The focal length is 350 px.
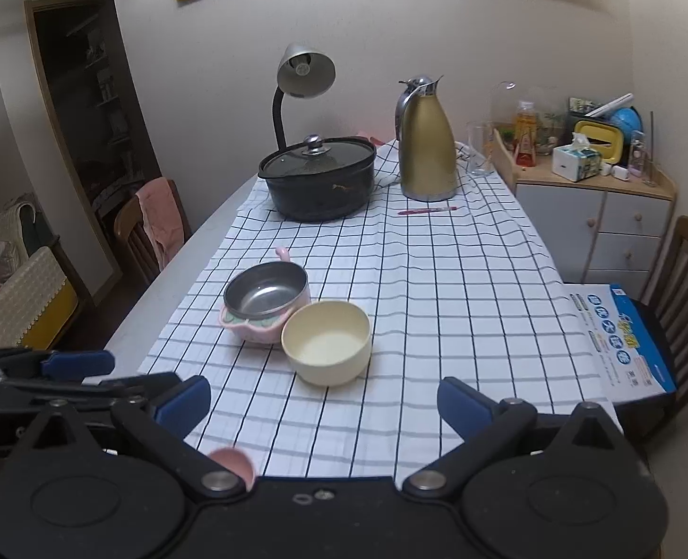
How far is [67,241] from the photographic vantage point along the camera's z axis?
167.0 centimetres

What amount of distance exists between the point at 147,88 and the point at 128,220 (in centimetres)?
54.4

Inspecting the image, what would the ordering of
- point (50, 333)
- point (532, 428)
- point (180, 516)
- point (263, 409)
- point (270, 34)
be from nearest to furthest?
point (180, 516), point (532, 428), point (263, 409), point (270, 34), point (50, 333)

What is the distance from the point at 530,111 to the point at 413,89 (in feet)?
1.246

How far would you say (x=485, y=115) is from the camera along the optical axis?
993mm

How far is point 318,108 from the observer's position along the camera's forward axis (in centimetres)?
107.2

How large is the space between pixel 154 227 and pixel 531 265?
3.987 feet

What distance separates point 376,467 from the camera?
33.1 centimetres

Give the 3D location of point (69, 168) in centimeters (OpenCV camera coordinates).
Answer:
(-172.0, -73.4, 164.7)

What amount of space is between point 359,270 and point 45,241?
2.008 metres

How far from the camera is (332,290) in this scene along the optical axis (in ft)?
1.886

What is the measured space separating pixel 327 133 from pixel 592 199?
33.89 inches

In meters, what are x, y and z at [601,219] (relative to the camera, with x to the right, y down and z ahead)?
(0.742, -0.183, 0.802)

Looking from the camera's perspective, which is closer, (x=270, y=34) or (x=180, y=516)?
(x=180, y=516)

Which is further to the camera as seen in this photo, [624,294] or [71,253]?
[71,253]

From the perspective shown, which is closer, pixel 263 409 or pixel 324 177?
pixel 263 409

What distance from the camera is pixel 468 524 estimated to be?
0.043 meters

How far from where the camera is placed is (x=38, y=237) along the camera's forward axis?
1.465 m

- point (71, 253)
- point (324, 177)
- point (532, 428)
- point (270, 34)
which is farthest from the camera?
point (71, 253)

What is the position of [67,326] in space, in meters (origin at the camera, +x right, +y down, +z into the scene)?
(-1.589, 0.252, 1.553)

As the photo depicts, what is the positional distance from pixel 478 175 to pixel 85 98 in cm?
345.1

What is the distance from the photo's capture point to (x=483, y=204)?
747 millimetres

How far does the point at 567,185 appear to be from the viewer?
2.532 feet
